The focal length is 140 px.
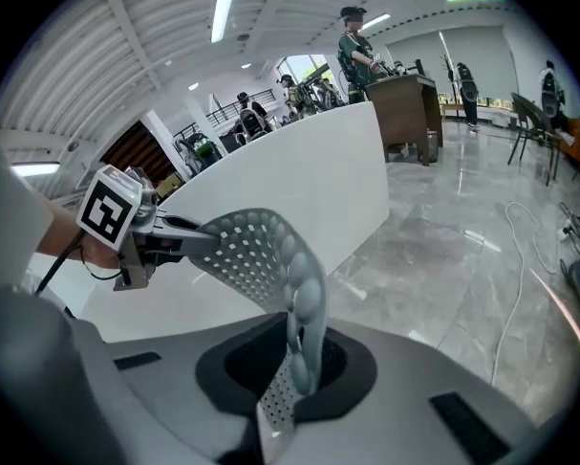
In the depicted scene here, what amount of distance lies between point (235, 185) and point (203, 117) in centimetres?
320.2

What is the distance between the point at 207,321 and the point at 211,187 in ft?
1.424

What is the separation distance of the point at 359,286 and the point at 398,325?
20.3 cm

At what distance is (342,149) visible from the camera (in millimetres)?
433

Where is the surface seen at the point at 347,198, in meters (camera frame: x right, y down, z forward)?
(0.215, -0.129, 0.517)

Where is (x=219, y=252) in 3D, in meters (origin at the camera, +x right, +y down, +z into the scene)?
(-0.123, 0.033, 0.234)

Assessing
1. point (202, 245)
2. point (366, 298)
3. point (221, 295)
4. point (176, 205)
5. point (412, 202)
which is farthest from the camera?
point (412, 202)

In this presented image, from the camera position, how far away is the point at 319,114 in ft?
1.158

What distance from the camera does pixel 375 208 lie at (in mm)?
628

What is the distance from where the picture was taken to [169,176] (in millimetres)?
2260

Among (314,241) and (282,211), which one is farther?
(314,241)

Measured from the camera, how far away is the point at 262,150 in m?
0.323

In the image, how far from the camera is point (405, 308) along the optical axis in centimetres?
36.6

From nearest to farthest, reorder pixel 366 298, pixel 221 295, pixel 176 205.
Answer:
pixel 176 205
pixel 221 295
pixel 366 298

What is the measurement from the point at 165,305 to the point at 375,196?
0.902 meters

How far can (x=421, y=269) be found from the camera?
0.431m

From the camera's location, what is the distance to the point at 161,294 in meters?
0.303

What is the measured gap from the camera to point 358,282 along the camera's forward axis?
20.64 inches

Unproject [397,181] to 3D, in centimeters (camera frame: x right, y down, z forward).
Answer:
(82.7, -40.6, 94.3)

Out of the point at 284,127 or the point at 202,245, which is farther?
the point at 284,127

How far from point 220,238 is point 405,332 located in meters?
0.563

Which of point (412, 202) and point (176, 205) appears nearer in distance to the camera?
point (176, 205)

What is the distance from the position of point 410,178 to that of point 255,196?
3.940 feet
